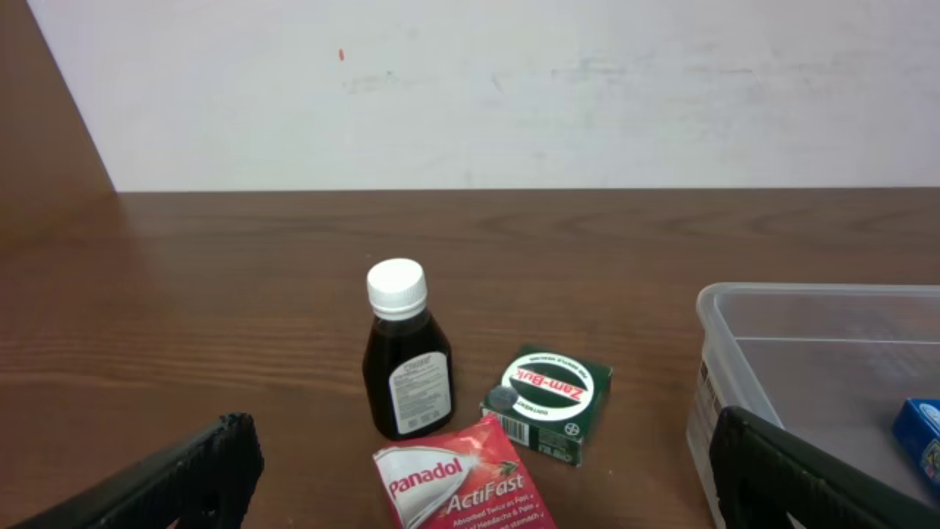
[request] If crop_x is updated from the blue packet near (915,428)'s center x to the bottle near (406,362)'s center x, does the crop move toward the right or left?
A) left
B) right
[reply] A
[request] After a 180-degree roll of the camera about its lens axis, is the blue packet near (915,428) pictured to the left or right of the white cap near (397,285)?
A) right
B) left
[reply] B
